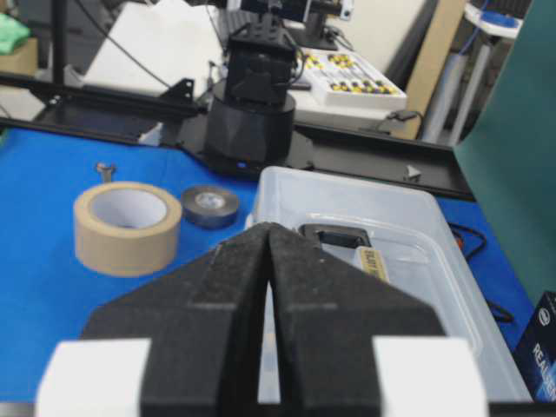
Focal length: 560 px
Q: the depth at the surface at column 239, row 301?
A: That's 3.5 in.
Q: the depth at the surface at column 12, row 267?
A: That's 21.7 in.
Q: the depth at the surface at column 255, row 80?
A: That's 28.3 in.
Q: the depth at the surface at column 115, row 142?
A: That's 31.8 in.
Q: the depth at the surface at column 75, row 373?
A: That's 2.8 in.
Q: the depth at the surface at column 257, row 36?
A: That's 27.2 in.
